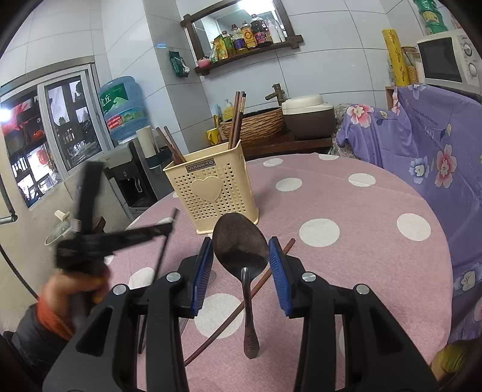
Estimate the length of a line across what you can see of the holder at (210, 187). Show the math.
True size ≈ 13.5 cm
Edges: (179, 199), (249, 181)
Size in pixels = √((249 - 179)² + (199 - 181)²) = 72 px
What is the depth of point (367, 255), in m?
0.205
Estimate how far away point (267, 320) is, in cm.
18.0
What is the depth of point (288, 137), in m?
0.847
